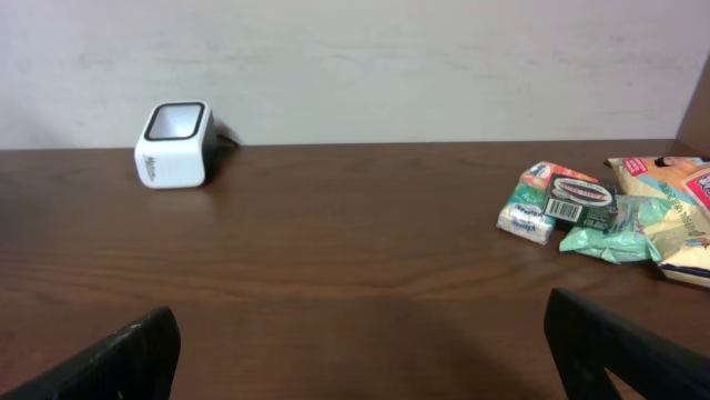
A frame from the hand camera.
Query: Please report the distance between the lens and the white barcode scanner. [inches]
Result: About 18.3 inches.
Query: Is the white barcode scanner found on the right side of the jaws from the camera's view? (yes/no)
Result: No.
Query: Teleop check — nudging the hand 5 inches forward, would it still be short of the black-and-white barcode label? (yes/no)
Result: Yes.
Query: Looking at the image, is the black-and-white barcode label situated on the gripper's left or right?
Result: Right.
